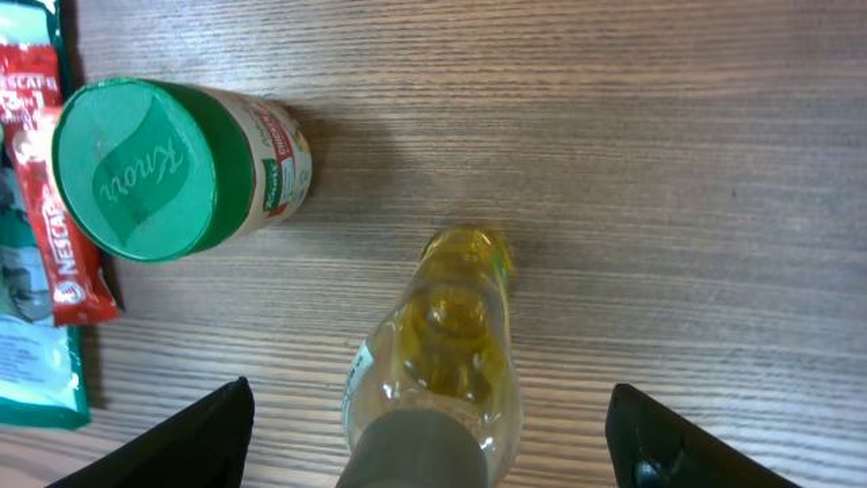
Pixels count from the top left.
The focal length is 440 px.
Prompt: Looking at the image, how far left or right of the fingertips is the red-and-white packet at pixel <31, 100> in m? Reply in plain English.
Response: Something like 0.208 metres to the left.

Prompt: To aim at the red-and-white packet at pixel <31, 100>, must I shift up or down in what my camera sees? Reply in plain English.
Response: Nudge it up.

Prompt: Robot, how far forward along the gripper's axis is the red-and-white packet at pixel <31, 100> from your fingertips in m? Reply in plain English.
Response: Estimated 0.163 metres.

